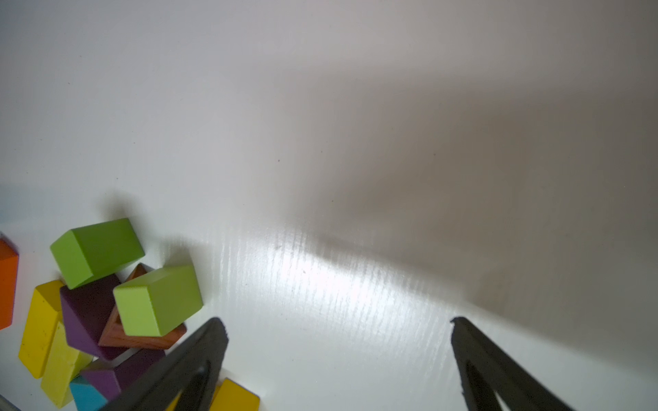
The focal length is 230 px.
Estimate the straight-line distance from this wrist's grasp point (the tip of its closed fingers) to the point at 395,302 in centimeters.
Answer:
4.4

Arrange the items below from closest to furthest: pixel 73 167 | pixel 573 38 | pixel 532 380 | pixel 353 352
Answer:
1. pixel 532 380
2. pixel 573 38
3. pixel 353 352
4. pixel 73 167

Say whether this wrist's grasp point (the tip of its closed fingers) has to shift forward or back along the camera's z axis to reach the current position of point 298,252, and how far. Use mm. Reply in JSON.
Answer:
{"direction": "forward", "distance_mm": 38}

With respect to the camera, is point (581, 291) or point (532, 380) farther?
point (581, 291)

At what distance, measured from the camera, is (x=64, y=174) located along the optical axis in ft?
0.56

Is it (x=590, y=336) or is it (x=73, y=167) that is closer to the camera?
(x=590, y=336)

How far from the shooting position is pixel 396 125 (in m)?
0.11

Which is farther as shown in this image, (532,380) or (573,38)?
(573,38)

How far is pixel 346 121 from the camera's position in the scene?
115 millimetres

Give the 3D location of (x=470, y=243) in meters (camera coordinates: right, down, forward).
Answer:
(0.066, 0.018, 0.110)

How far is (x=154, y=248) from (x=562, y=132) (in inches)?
9.28

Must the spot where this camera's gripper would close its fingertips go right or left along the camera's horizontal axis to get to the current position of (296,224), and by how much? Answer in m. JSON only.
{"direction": "left", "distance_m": 0.020}

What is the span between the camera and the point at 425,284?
11.8 centimetres

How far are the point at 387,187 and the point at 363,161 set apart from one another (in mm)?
17

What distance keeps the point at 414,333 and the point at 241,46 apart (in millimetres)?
169

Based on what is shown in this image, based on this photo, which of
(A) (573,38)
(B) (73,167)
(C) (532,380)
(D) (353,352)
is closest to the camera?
(C) (532,380)

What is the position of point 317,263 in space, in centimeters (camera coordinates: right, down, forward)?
(-0.8, 3.2, 13.1)

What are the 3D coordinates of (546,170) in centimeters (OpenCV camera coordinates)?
(9.2, -1.3, 9.8)

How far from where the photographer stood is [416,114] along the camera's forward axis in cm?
10.7

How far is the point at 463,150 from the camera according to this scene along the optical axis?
0.10 meters

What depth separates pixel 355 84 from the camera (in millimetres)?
111

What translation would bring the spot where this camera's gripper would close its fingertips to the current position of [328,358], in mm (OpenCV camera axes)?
(-2, 36, 43)

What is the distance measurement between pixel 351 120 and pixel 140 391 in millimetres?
117

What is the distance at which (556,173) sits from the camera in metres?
0.10

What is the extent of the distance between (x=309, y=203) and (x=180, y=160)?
87 mm

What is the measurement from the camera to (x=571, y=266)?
101mm
